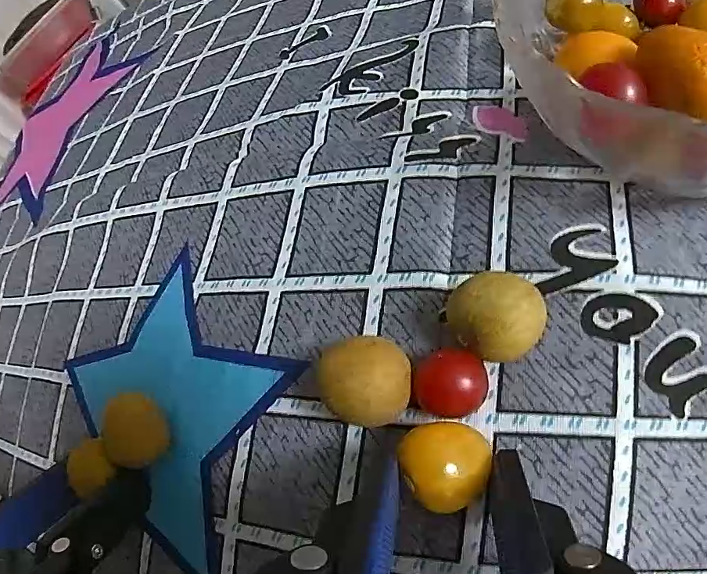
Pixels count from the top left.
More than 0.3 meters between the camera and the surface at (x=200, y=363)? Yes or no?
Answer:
no
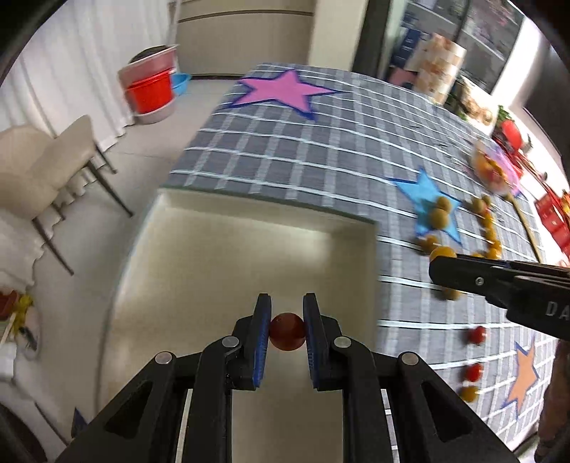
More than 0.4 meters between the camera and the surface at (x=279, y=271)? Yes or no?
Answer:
no
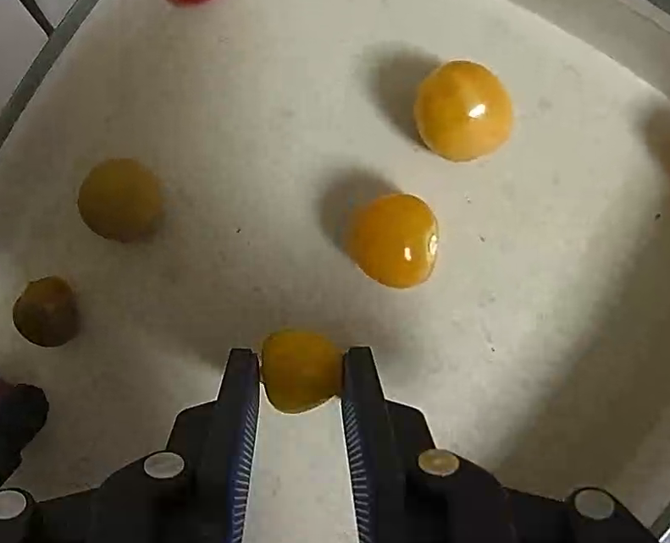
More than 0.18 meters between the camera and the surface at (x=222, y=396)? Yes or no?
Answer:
no
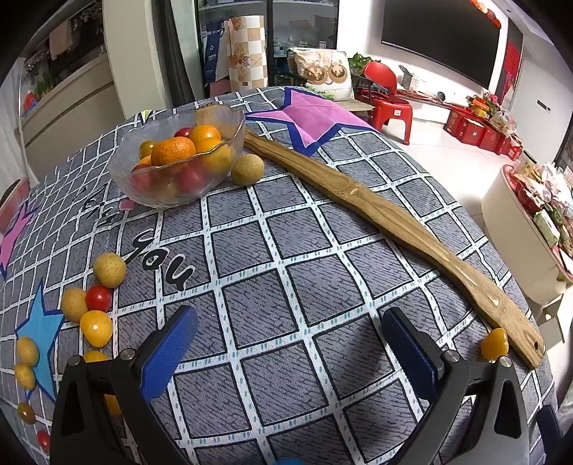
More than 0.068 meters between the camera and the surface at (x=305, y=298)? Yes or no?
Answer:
yes
